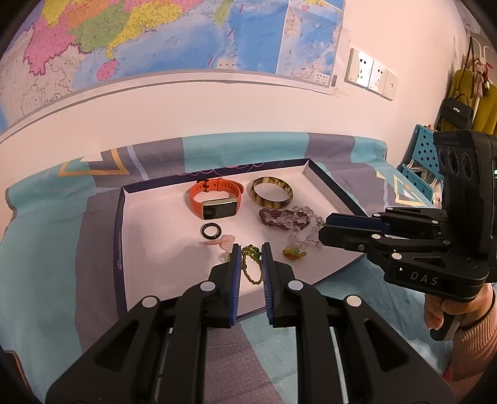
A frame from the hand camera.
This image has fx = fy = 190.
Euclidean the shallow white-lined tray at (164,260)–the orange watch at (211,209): 7.8 cm
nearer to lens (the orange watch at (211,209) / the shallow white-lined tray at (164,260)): the shallow white-lined tray
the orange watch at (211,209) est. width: 6.9 cm
